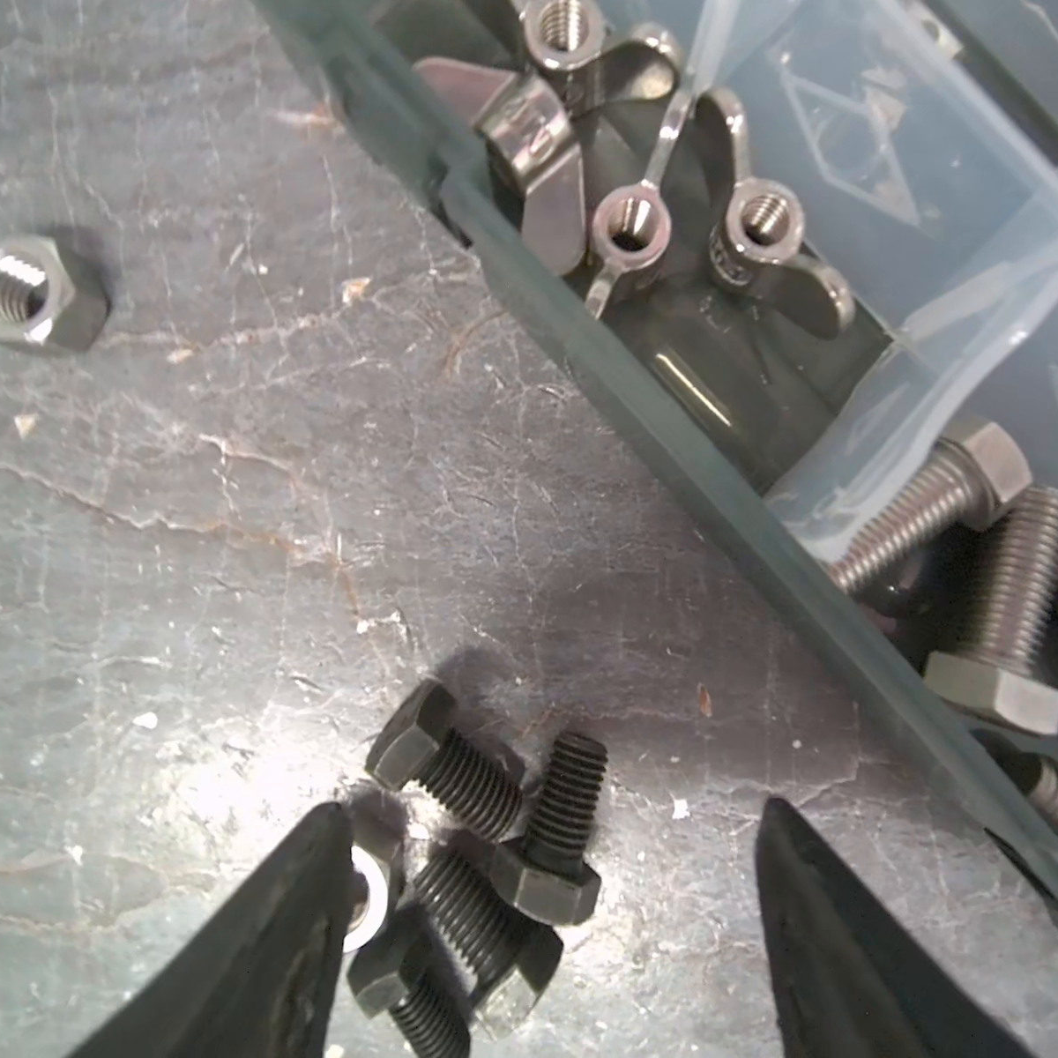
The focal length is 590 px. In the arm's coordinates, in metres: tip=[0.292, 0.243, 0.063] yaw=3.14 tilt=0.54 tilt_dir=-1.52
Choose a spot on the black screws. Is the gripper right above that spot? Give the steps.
Black screws: pixel (468, 778)
Where the gripper would land: (551, 756)
Gap right in the image ≈ -0.018 m
Gap up in the image ≈ -0.003 m
Image right, in the arm's axes = (cos(yaw), sin(yaw)) = (cos(3.14), sin(3.14)) = (-1.000, 0.002)
Image up, in the arm's axes = (-sin(yaw), cos(yaw)) = (-0.002, -1.000)
Move = gap right × image right + gap up × image up = -0.018 × (-1.000, 0.002) + (-0.003) × (-0.002, -1.000) = (0.018, 0.003) m
Goal = tip + move = (0.292, 0.243) + (0.018, 0.003) = (0.310, 0.246) m
Distance to move = √(0.018² + 0.003²) = 0.018 m
Lined up (within 0.02 m)? 0.018 < 0.02, so yes
